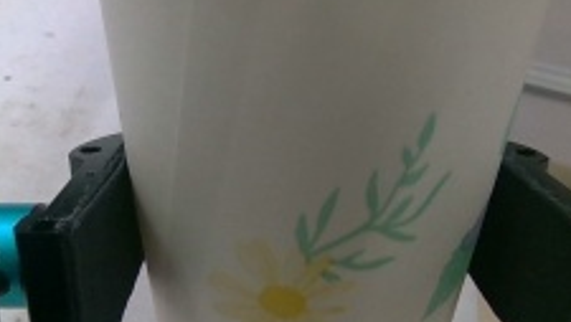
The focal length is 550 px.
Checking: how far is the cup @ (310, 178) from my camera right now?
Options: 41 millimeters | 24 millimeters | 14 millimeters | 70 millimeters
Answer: 70 millimeters
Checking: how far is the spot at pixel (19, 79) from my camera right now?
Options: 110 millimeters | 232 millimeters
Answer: 232 millimeters
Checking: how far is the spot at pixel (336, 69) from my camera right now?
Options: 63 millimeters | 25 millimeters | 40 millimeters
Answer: 63 millimeters
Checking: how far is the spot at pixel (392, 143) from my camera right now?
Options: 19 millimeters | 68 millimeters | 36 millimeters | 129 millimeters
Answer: 68 millimeters
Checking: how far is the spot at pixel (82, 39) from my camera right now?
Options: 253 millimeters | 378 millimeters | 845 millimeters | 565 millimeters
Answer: 253 millimeters
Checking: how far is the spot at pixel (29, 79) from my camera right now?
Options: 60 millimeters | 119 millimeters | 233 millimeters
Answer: 233 millimeters
